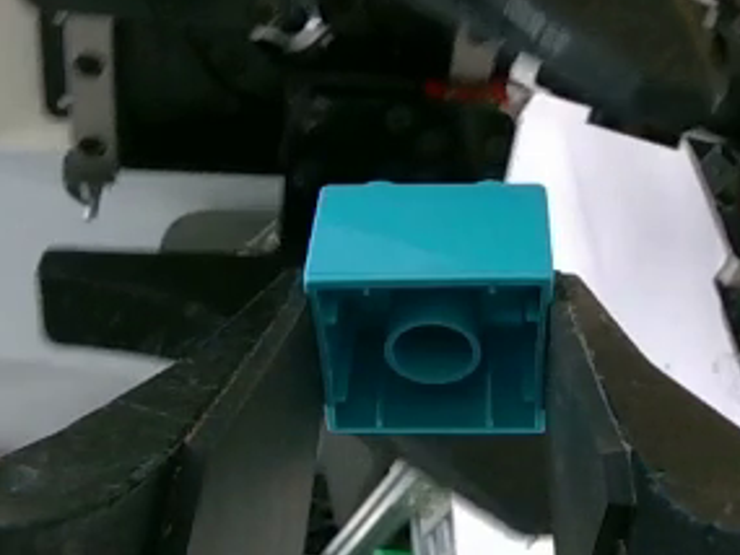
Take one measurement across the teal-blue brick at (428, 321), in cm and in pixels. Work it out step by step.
Physical span ≈ 3.4 cm
Opposite edges: (428, 185), (428, 431)
Apparent span = 431 - 185 = 246 px
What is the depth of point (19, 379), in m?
2.531
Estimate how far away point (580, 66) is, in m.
0.132
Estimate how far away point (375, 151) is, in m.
0.221
